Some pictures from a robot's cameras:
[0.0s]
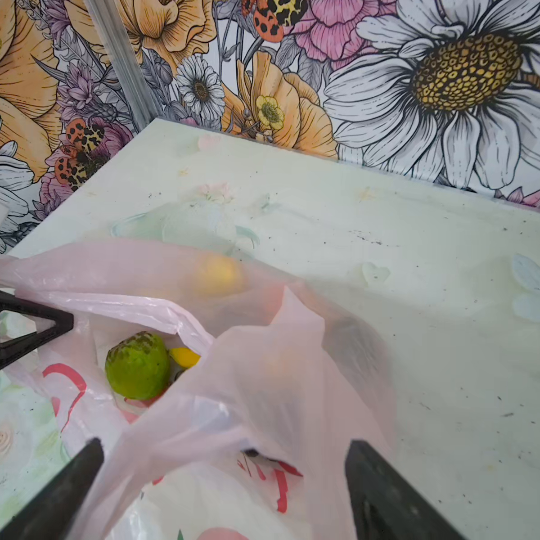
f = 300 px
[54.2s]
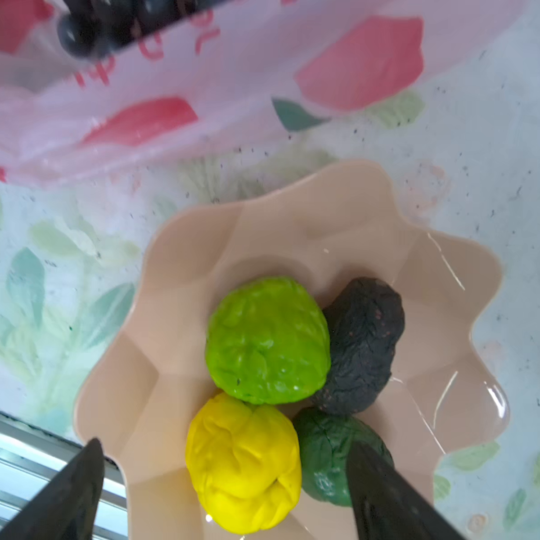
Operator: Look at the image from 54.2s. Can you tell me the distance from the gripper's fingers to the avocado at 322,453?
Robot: Looks like 0.116 m.
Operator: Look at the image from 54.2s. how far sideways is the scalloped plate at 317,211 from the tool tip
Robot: About 0.053 m right.
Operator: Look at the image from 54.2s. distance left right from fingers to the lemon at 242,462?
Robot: My estimate is 0.010 m right.
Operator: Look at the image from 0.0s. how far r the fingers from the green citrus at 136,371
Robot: That's about 0.220 m.
